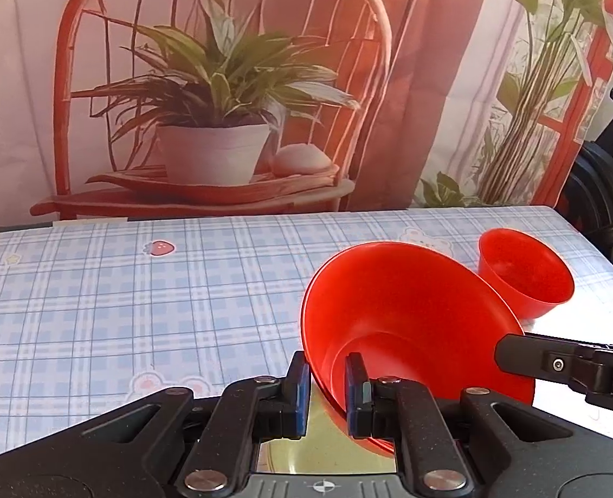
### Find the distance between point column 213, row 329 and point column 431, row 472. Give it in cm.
28.6

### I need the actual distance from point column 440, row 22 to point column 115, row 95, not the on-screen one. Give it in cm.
42.2

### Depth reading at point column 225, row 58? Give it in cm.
42.9

